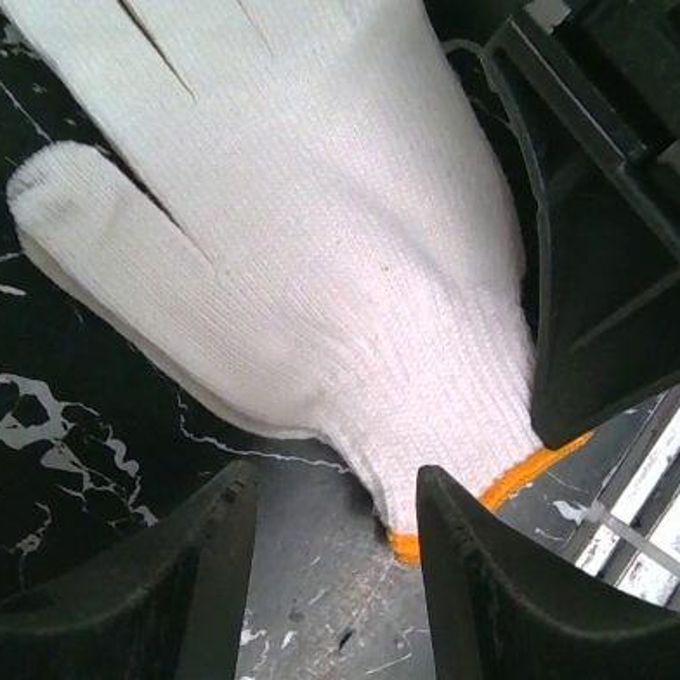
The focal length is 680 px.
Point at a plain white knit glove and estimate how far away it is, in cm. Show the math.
Position in the image: (311, 262)
Endpoints: (67, 288), (514, 217)
Span in pixels = √((514 - 67)² + (288 - 217)²) = 453 px
Physical span ≈ 14.4 cm
Depth = focal length × physical span / span in pixels = 680 × 14.4 / 453 = 21.6 cm
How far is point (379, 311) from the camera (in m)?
0.209
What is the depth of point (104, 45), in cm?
19.7
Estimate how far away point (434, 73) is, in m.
0.216
